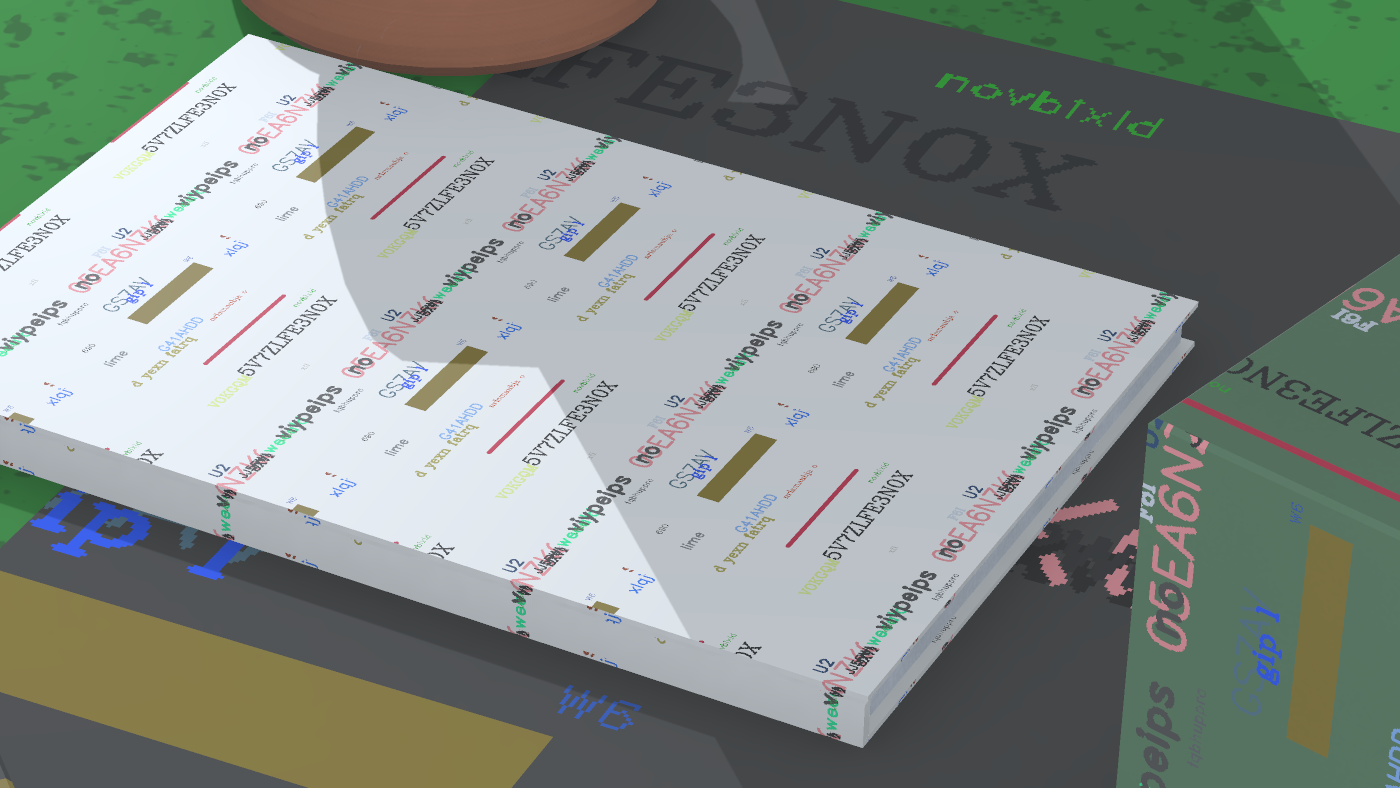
What is the depth value of the spot at pixel x=1377, y=397?
25.1 inches
What is the depth value of the spot at pixel x=1207, y=734?
25.5 inches
What is the depth value of the spot at pixel x=246, y=353?
31.3 inches
What is the depth value of the spot at pixel x=1379, y=528?
24.1 inches
